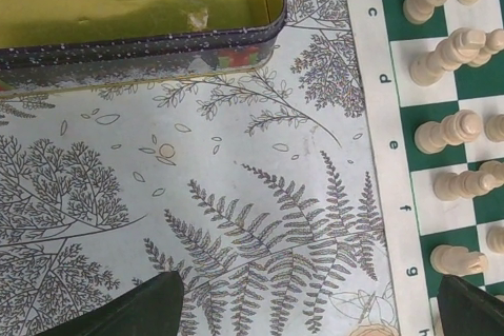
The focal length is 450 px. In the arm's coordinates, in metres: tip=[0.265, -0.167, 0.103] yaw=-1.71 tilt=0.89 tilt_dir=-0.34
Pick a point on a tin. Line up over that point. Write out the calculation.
Tin: pixel (82, 54)
Going straight down, the gripper lands at: (273, 261)
Error right in the picture: about -0.082 m
Error up in the picture: about 0.086 m
Picture right, in the arm's axes = (cos(yaw), sin(yaw)) = (cos(-1.71), sin(-1.71)) = (-0.139, -0.990)
Picture up, in the arm's axes = (-sin(yaw), cos(yaw)) = (0.990, -0.139)
Move = error right * picture right + error up * picture up = -0.082 * (-0.139, -0.990) + 0.086 * (0.990, -0.139) = (0.097, 0.069) m
Goal = tip + move = (0.265, -0.167) + (0.097, 0.069) = (0.362, -0.098) m
Length of the move = sqrt(0.097^2 + 0.069^2) = 0.119 m
Lined up before moving (within 0.02 m)? 0.119 >= 0.02, so no
